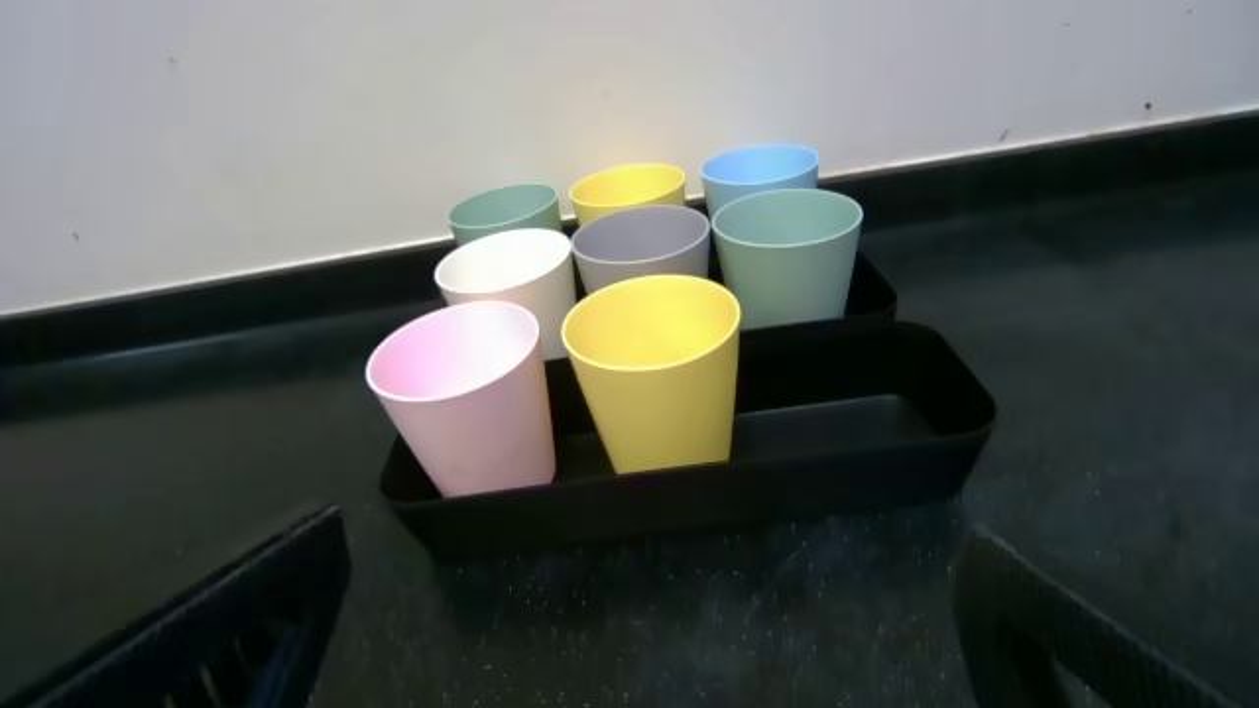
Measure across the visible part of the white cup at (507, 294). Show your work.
Real size ~ 6.8 cm
Edge pixels: (443, 294), (575, 294)
Size in the image = 575 - 443 = 132 px
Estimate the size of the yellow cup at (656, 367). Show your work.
Real size ~ 8.7 cm
Edge pixels: (646, 278), (669, 467)
Size in the image = sqrt((669 - 646)**2 + (467 - 278)**2) = 190 px
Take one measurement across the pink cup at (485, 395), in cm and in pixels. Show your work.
Real size ~ 6.6 cm
Edge pixels: (387, 409), (544, 388)
Size in the image = sqrt((544 - 387)**2 + (409 - 388)**2) = 158 px
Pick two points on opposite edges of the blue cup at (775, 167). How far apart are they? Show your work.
Real size ~ 7.5 cm
Edge pixels: (706, 187), (818, 156)
Size in the image = sqrt((818 - 706)**2 + (187 - 156)**2) = 116 px
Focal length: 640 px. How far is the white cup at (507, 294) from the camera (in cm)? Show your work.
Distance from the camera = focal length * real size / size in the image = 640 * 6.8 / 132 = 33.0 cm
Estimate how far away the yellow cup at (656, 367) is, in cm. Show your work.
Distance from the camera = focal length * real size / size in the image = 640 * 8.7 / 190 = 29.3 cm
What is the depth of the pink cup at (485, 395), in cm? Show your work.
Distance from the camera = focal length * real size / size in the image = 640 * 6.6 / 158 = 26.7 cm
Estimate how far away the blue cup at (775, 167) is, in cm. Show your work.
Distance from the camera = focal length * real size / size in the image = 640 * 7.5 / 116 = 41.4 cm
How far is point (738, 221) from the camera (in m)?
0.349
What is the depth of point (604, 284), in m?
0.322
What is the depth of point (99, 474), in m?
0.385
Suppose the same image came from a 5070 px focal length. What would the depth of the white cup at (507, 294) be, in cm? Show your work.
Distance from the camera = focal length * real size / size in the image = 5070 * 6.8 / 132 = 261.2 cm
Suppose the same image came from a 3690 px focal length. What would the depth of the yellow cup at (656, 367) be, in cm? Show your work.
Distance from the camera = focal length * real size / size in the image = 3690 * 8.7 / 190 = 169.0 cm
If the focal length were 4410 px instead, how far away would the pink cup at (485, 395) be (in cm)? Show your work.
Distance from the camera = focal length * real size / size in the image = 4410 * 6.6 / 158 = 184.2 cm
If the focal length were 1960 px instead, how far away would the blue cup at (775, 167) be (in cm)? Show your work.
Distance from the camera = focal length * real size / size in the image = 1960 * 7.5 / 116 = 126.7 cm
